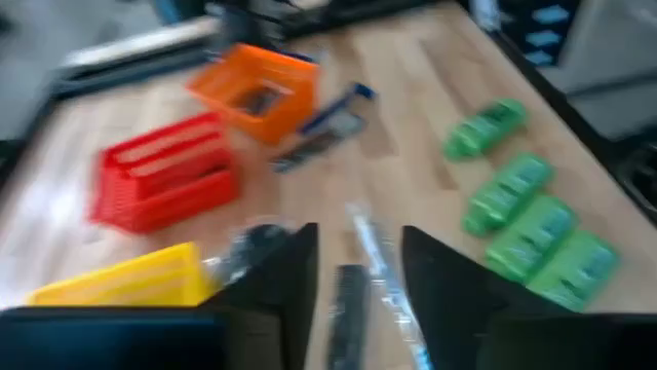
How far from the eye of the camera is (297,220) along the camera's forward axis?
0.37 m

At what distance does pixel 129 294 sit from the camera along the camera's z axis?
0.32 meters

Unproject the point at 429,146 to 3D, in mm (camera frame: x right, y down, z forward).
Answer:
(121, -51, 407)

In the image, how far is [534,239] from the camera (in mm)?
283

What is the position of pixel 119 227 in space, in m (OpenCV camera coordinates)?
(-0.240, 0.045, 0.375)

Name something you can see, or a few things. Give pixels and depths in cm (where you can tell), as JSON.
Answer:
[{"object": "black stick", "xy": [349, 312], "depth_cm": 29.8}, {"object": "clear-wrapped stick", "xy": [382, 278]}]

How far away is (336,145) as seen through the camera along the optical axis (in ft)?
1.43

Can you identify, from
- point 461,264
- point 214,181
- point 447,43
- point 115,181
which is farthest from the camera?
point 447,43

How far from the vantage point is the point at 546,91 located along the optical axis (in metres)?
0.43

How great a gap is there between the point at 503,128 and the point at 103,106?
672mm

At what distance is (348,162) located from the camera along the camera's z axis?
415mm

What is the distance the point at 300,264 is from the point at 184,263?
27.2 cm

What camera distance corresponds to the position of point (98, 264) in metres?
0.39

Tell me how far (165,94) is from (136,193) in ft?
0.82

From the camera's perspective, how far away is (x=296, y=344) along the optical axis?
73 mm

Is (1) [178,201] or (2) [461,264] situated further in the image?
(1) [178,201]

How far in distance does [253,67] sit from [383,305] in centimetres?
41.9

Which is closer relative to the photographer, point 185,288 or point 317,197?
point 185,288
